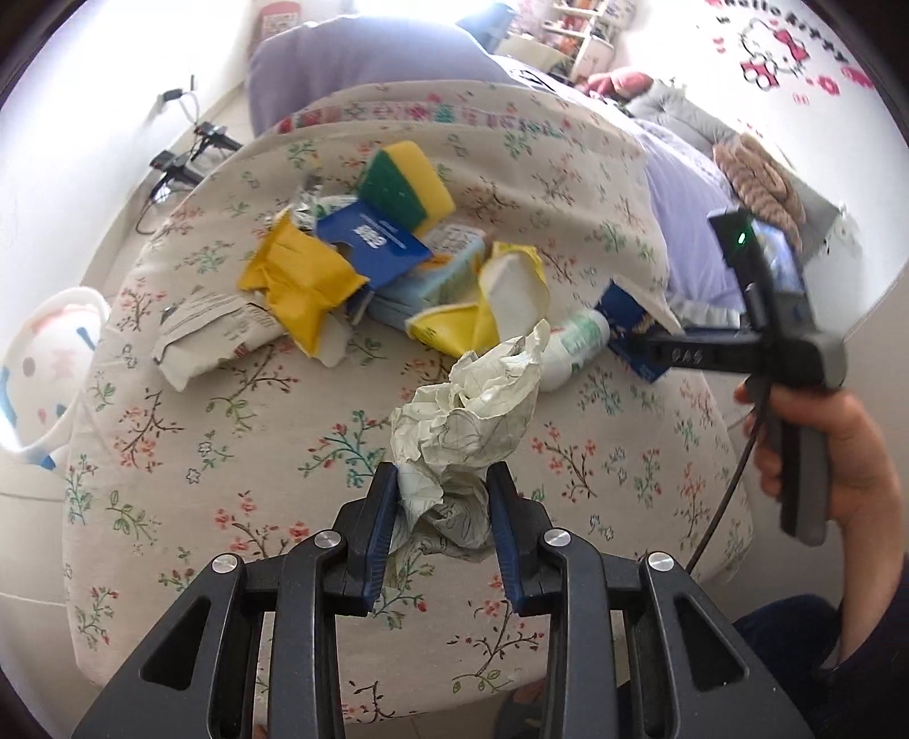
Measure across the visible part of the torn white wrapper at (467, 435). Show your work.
Physical span ≈ 4.5 cm
Endpoints: (390, 420), (517, 445)
Apparent span = √((517 − 390)² + (445 − 420)²) = 129 px
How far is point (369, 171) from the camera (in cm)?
20.8
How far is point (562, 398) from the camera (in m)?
0.261
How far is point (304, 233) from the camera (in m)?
0.213
